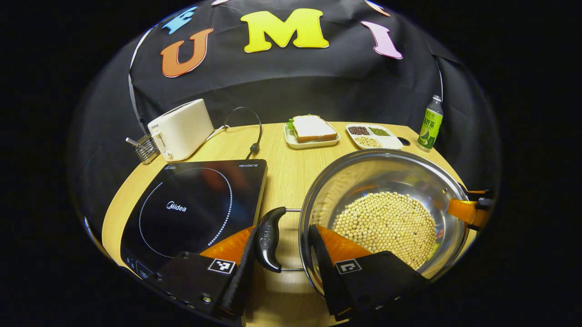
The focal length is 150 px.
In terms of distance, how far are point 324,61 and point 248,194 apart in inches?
23.30

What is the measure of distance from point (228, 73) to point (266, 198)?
564 mm

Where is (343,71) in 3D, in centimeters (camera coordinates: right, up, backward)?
(21.6, 43.0, -43.8)

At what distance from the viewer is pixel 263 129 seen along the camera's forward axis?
0.48m

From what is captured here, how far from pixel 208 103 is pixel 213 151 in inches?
12.18

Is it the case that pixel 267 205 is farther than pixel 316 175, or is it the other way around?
pixel 316 175

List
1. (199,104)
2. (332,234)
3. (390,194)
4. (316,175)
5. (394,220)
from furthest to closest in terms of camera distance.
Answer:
(199,104)
(316,175)
(390,194)
(394,220)
(332,234)

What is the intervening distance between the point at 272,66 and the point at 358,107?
406 millimetres

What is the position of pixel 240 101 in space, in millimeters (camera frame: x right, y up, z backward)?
(-202, 301, -521)

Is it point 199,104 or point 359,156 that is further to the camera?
point 199,104

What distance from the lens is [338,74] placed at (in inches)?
17.71

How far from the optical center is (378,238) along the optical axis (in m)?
0.14

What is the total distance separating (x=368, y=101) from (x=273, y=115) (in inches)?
16.23

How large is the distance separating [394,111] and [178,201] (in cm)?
80.8

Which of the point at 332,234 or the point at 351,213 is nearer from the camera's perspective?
the point at 332,234

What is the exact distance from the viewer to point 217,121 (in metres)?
0.56

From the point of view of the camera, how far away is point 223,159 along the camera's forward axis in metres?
0.35

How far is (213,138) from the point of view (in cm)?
46.5

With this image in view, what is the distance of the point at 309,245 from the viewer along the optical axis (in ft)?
0.36

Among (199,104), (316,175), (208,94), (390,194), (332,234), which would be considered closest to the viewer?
(332,234)

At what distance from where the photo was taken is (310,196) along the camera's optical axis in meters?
0.15

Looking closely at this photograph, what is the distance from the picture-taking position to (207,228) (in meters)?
0.14

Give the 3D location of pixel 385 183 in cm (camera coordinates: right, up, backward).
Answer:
(16.3, -3.4, -20.7)
